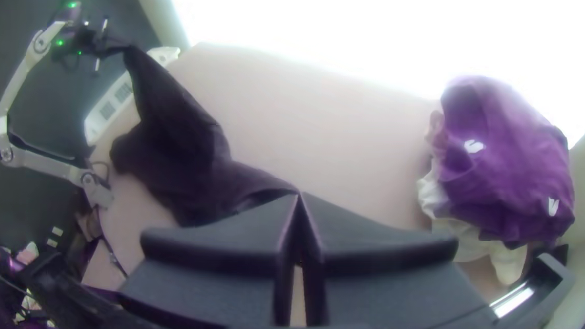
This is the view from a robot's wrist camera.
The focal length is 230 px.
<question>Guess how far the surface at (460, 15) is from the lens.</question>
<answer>342 mm.</answer>
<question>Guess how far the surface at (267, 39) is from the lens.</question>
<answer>705 mm.</answer>
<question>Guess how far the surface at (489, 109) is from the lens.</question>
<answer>243 mm.</answer>
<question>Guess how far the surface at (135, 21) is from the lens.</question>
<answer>1165 mm.</answer>
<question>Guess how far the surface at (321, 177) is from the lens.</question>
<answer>425 mm.</answer>
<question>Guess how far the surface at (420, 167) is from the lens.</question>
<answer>393 mm.</answer>
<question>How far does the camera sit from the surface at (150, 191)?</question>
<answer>465 mm.</answer>
